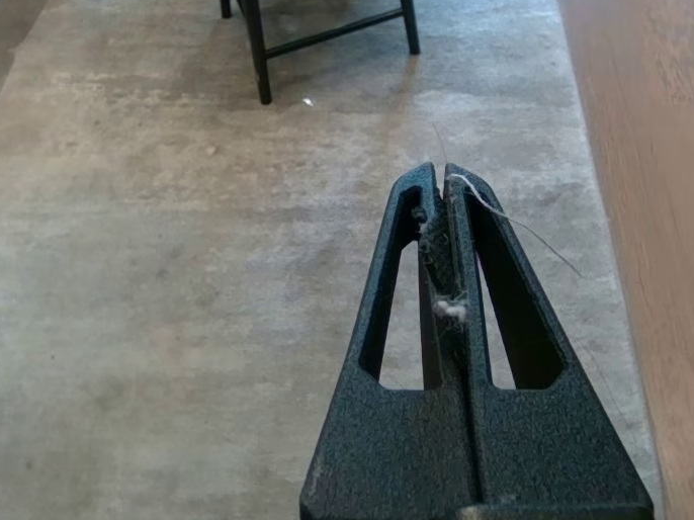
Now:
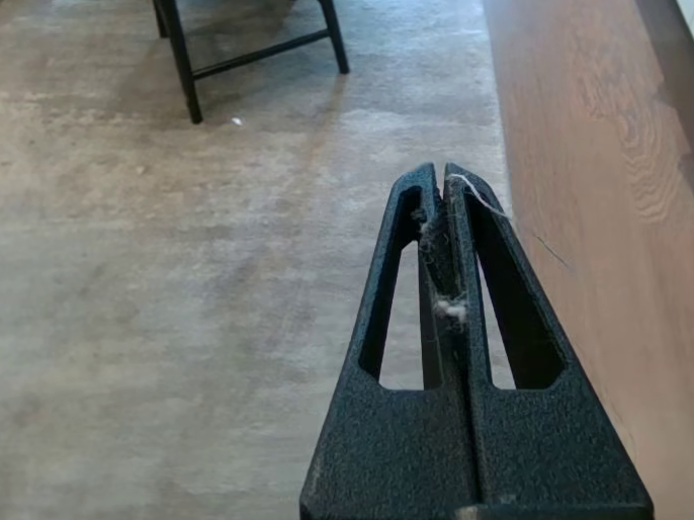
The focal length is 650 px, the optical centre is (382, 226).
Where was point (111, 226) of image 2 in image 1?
[185, 207]
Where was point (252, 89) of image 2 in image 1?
[321, 70]
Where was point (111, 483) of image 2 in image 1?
[204, 469]
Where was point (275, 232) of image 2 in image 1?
[356, 214]
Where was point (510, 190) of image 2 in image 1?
[596, 173]
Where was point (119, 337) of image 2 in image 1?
[202, 320]
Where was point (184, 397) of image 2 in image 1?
[274, 381]
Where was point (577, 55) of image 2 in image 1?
[653, 37]
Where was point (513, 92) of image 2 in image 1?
[590, 74]
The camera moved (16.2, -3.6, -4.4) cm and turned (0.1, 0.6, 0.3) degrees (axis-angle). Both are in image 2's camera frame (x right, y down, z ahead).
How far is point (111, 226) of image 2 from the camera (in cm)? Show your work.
In image 1: (185, 207)
Lens distortion: small
Without the rotation = (185, 207) rotated by (-0.1, -0.6, -0.3) degrees = (177, 209)
Parallax in x = 177 − 111 = 66 px
Pixels from centre = 177 − 382 = -205 px
Depth = (focal length × move right − pixels from centre × move ahead) ÷ parallax = (650 × 16.2 − (-205) × (-4.4)) ÷ 66 = (10530 − 902) ÷ 66 = 9628 ÷ 66 = 145.9 cm
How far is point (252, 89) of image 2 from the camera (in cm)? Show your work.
In image 1: (321, 70)
Lens distortion: small
Without the rotation = (321, 70) rotated by (-0.1, -0.6, -0.3) degrees = (313, 71)
Parallax in x = 313 − 252 = 61 px
Pixels from centre = 313 − 382 = -69 px
Depth = (focal length × move right − pixels from centre × move ahead) ÷ parallax = (650 × 16.2 − (-69) × (-4.4)) ÷ 61 = (10530 − 303.6) ÷ 61 = 10226.4 ÷ 61 = 167.6 cm
